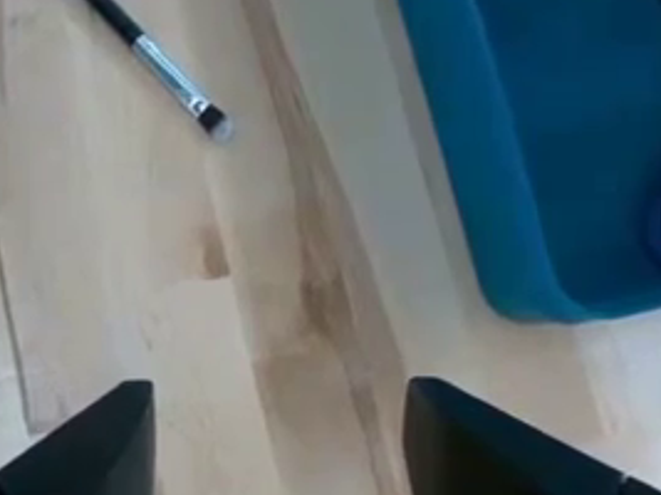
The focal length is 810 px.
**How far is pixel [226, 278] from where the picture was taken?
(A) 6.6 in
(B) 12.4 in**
(B) 12.4 in

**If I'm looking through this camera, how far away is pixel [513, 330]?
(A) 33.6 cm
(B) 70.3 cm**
(A) 33.6 cm

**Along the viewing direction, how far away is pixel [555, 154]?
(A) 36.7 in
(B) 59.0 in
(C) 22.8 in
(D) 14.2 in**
(D) 14.2 in

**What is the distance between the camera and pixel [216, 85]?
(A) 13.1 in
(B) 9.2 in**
(A) 13.1 in

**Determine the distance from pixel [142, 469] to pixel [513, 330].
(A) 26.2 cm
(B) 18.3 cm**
(A) 26.2 cm

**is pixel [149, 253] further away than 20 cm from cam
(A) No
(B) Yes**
(B) Yes

